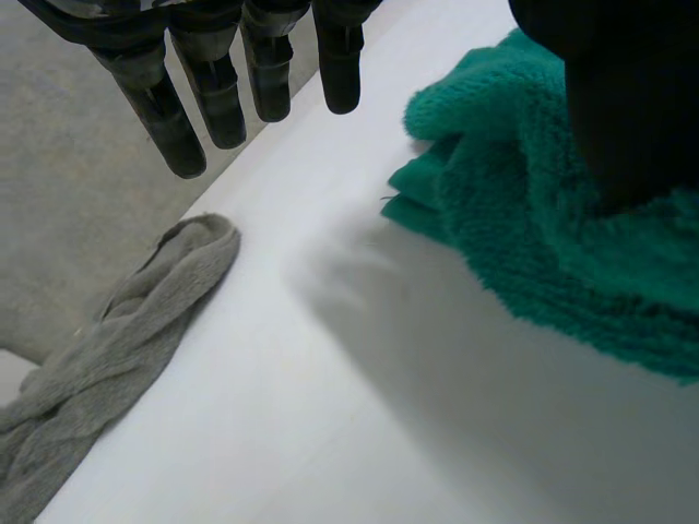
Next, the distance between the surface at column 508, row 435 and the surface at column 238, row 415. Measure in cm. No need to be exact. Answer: The estimated distance from the surface at column 238, row 415 to the surface at column 508, row 435 is 13 cm.
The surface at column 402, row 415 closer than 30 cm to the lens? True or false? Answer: true
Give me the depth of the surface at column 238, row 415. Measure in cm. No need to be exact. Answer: The surface at column 238, row 415 appears at a camera distance of 20 cm.
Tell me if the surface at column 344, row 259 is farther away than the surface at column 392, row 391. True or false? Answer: true
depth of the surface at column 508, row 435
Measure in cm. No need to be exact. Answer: The camera is separated from the surface at column 508, row 435 by 12 cm.
